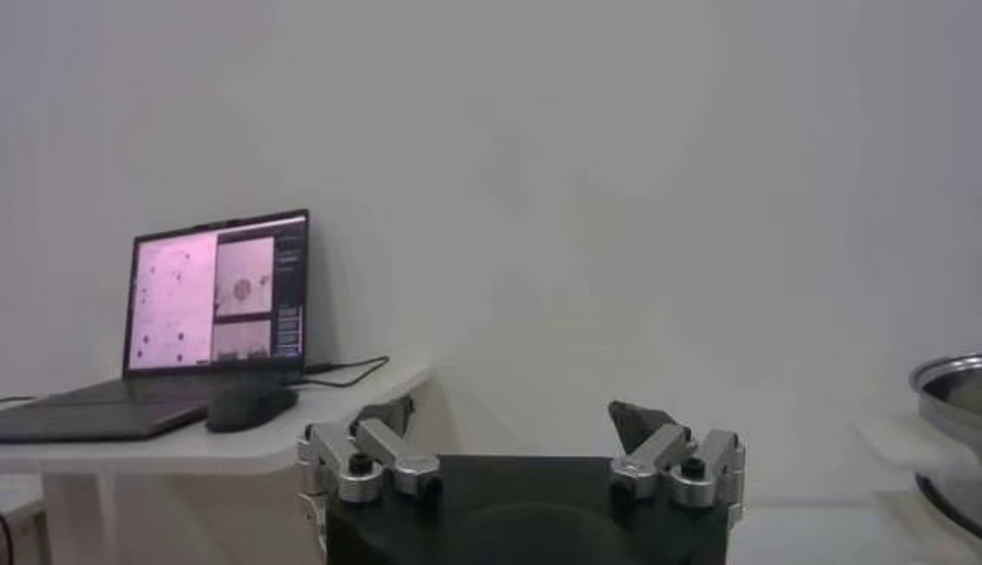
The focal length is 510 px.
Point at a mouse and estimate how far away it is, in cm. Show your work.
Location: (250, 404)
Edges: (207, 412), (296, 401)
Size in the image = √((296 − 207)² + (412 − 401)²) = 90 px
True size ≈ 9.1 cm
Distance = focal length × true size / size in the image = 510 × 9.1 / 90 = 51.6 cm
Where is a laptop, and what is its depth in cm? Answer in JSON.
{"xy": [217, 312], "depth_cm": 80.4}
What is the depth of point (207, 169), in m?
0.862
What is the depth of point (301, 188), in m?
0.809
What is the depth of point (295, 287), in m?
0.768
